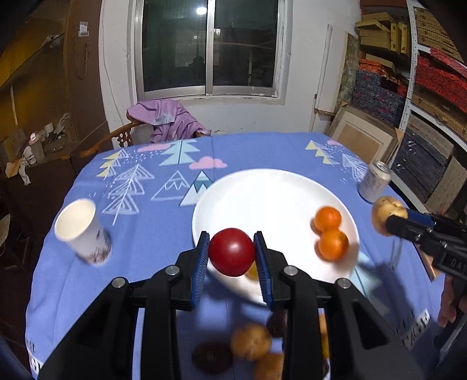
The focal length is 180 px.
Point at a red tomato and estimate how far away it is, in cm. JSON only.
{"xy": [231, 252], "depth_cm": 10.5}
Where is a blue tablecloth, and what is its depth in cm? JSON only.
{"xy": [146, 216], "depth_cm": 28.6}
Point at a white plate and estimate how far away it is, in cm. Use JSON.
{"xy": [263, 199], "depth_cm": 32.0}
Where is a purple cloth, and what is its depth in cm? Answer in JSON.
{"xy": [166, 120], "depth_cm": 89.2}
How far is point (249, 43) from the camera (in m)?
1.014
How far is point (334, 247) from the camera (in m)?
0.202
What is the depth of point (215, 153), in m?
0.451
